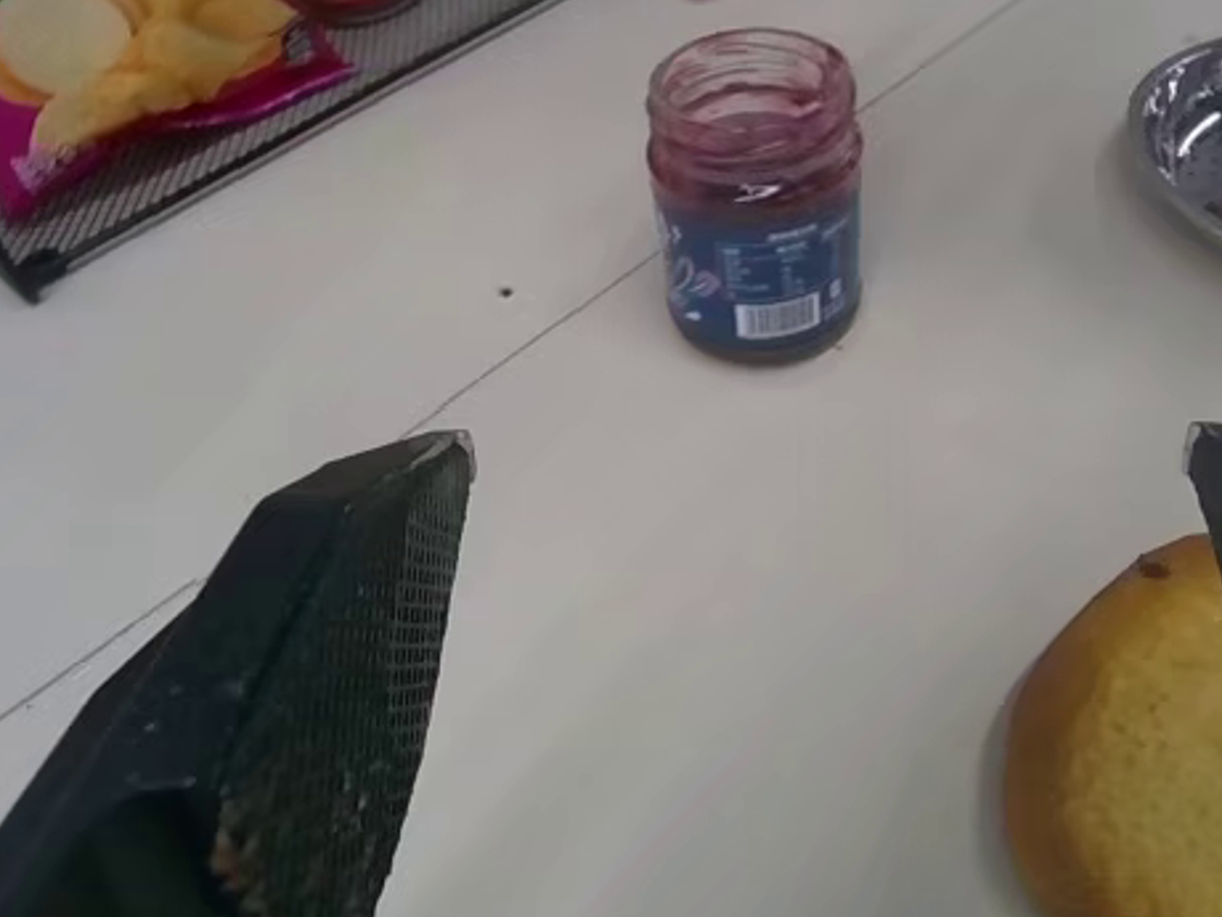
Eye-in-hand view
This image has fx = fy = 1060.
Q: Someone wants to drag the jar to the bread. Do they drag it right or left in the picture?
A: Right
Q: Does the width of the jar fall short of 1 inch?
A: No
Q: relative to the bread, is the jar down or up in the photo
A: Up
